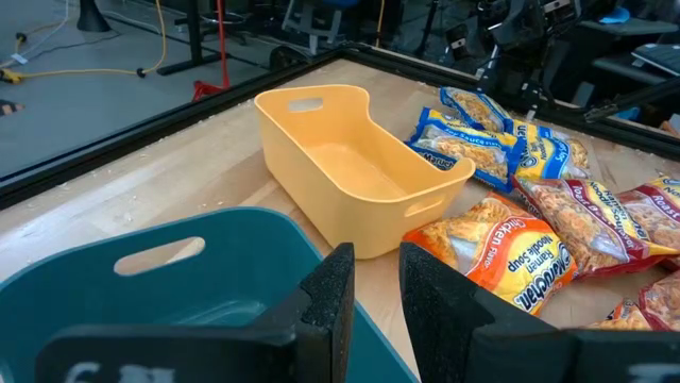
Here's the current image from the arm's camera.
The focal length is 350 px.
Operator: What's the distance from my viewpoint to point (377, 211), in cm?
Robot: Approx. 25.9 cm.
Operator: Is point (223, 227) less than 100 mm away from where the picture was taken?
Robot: No.
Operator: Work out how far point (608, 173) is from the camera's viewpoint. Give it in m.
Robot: Approx. 0.529 m.
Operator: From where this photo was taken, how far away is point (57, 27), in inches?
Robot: Approx. 102.8 in.
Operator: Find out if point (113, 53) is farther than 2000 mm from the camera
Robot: Yes.
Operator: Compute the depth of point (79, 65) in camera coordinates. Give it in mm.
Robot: Approx. 2162 mm.
